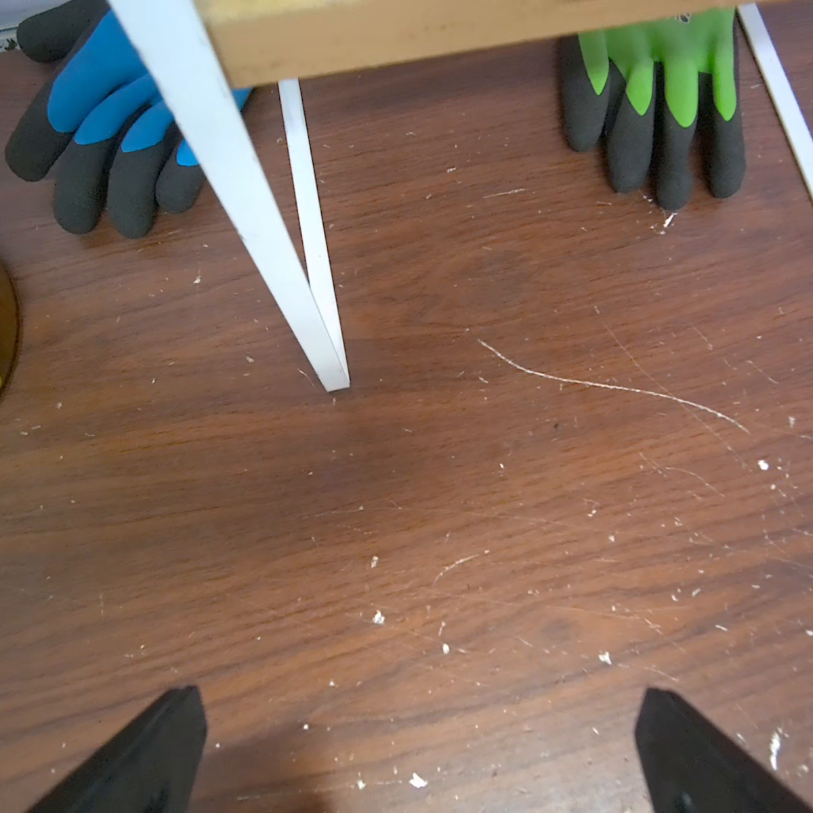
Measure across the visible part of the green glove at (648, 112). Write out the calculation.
True span ≈ 9.3 cm
Edges: (563, 119), (738, 106)
Apparent span = √((738 − 563)² + (119 − 106)²) = 175 px
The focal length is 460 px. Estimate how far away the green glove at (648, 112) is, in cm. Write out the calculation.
Depth = focal length × true span / apparent span = 460 × 9.3 / 175 = 24.4 cm
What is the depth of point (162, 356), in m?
0.23
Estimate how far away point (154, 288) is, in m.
0.24
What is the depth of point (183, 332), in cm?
23.8
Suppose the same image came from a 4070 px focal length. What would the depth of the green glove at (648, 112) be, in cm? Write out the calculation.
Depth = focal length × true span / apparent span = 4070 × 9.3 / 175 = 216.3 cm
